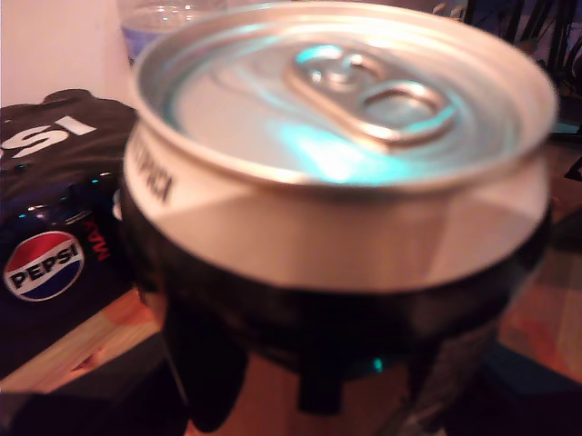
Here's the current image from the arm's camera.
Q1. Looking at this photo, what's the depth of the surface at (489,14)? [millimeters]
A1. Approx. 2625 mm

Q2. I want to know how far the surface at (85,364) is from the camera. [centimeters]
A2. Approx. 34.1 cm

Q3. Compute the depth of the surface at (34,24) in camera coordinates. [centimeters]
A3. Approx. 51.0 cm

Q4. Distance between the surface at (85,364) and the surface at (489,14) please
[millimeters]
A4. Approx. 3040 mm

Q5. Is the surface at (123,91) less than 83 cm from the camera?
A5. Yes

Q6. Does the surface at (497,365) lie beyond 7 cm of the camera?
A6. No

